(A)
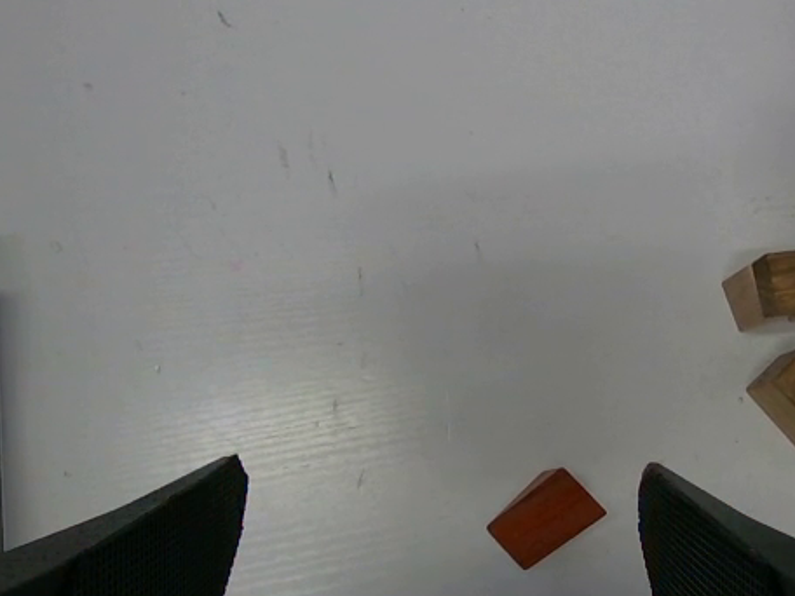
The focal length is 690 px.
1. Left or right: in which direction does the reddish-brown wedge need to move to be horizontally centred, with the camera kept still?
left
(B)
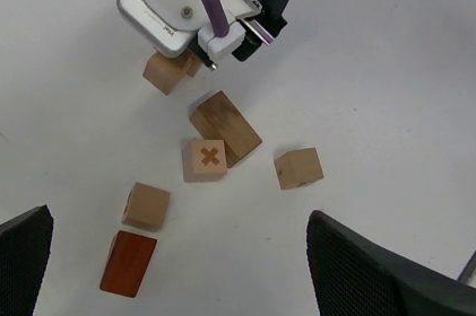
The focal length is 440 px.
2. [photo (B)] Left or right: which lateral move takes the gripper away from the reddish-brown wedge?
right
